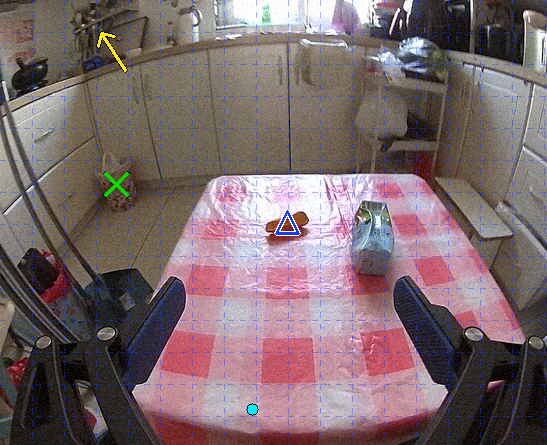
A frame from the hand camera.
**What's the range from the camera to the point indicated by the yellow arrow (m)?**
1.095 meters

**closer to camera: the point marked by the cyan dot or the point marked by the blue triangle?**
The point marked by the cyan dot

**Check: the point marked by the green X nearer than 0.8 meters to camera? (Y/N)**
N

